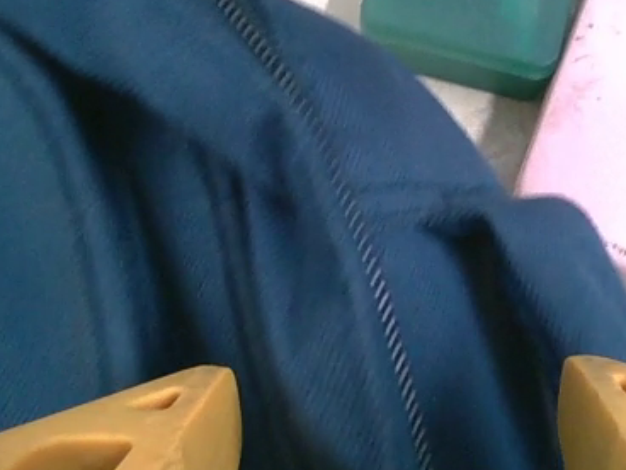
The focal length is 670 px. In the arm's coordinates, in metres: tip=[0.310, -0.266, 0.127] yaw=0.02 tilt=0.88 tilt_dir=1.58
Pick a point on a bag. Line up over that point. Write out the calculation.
Bag: at (135, 169)
Where the gripper would land: (393, 389)
Offset right in the picture: about -0.042 m
Offset up in the picture: about 0.034 m
Picture right, in the arm's axes = (cos(yaw), sin(yaw)) = (cos(0.02), sin(0.02)) = (1.000, 0.020)
Picture up, in the arm's axes = (-sin(yaw), cos(yaw)) = (-0.020, 1.000)
Move = offset right * picture right + offset up * picture up = -0.042 * (1.000, 0.020) + 0.034 * (-0.020, 1.000) = (-0.043, 0.033) m
Goal = tip + move = (0.310, -0.266) + (-0.043, 0.033) = (0.267, -0.233) m
Length of the move = sqrt((-0.043)^2 + 0.033^2) = 0.054 m
Already lined up (within 0.02 m)? 0.054 >= 0.02, so no
